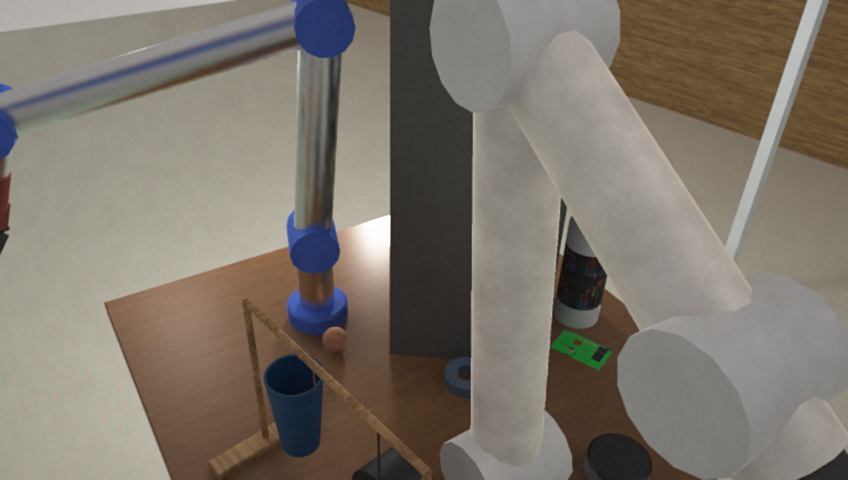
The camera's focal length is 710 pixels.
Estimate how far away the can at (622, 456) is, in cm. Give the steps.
Physical size ≈ 8.4 cm
Opposite edges: (586, 456), (649, 456)
Apparent size = 649 - 586 = 63 px
Distance from the camera = focal length * physical size / apparent size = 710 * 8.4 / 63 = 94.7 cm
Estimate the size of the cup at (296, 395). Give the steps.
Physical size ≈ 12.2 cm
Opposite edges: (286, 355), (312, 452)
Apparent size = sqrt((312 - 286)^2 + (452 - 355)^2) = 100 px
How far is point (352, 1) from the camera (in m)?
5.321
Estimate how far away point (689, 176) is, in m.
3.327
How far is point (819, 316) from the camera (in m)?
0.480
